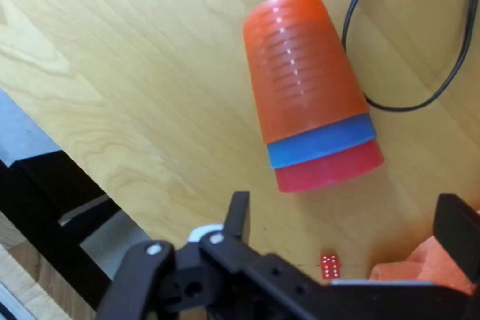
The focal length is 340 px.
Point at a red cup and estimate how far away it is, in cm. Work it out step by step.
Position in the image: (328, 170)
Edges: (277, 184), (382, 153)
Apparent size = sqrt((382 - 277)^2 + (184 - 153)^2) = 109 px
Real size ≈ 7.0 cm
Depth = focal length * real size / apparent size = 340 * 7.0 / 109 = 21.8 cm
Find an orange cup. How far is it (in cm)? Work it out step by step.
Position in the image: (309, 95)
Edges: (251, 77), (342, 48)
Apparent size = sqrt((342 - 251)^2 + (77 - 48)^2) = 96 px
Real size ≈ 6.1 cm
Depth = focal length * real size / apparent size = 340 * 6.1 / 96 = 21.6 cm
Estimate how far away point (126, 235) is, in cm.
118.1
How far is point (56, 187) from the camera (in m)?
0.511
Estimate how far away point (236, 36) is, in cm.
26.7
